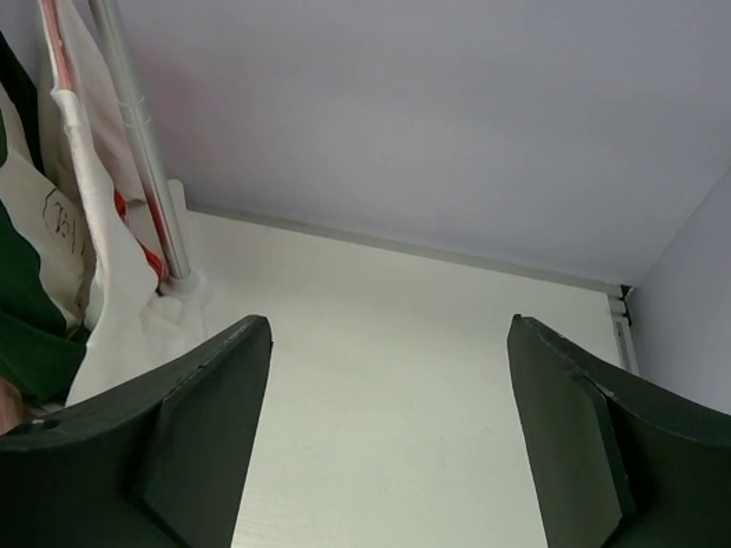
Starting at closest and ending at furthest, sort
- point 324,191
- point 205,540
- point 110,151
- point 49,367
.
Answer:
1. point 205,540
2. point 49,367
3. point 110,151
4. point 324,191

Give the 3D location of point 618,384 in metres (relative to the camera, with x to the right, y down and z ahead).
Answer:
(0.043, 0.019, 0.092)

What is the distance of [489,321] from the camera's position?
2.333 ft

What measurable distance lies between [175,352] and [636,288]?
0.636 meters

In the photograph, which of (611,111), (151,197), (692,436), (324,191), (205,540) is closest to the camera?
(692,436)

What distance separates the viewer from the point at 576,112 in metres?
0.607

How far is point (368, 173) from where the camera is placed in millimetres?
717

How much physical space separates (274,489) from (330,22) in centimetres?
48.4

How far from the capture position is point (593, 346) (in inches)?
27.76

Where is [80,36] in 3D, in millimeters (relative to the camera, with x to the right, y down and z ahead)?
(-279, -233, 531)

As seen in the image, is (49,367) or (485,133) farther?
(485,133)

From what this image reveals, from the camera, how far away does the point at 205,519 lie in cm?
10.3

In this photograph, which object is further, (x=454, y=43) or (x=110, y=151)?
(x=110, y=151)

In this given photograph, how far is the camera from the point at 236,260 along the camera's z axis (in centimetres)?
72.2

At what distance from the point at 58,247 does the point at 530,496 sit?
1.782 ft

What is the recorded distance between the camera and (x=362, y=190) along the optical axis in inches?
29.09

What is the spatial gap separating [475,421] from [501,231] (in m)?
0.273

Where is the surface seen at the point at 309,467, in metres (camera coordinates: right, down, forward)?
(-0.056, 0.195, 0.562)

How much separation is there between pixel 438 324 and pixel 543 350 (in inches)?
23.10

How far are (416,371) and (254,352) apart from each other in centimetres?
52.9

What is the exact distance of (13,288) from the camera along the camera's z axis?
0.379m

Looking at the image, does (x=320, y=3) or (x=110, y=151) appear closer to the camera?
(x=320, y=3)

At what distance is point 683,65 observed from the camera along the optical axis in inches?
21.55
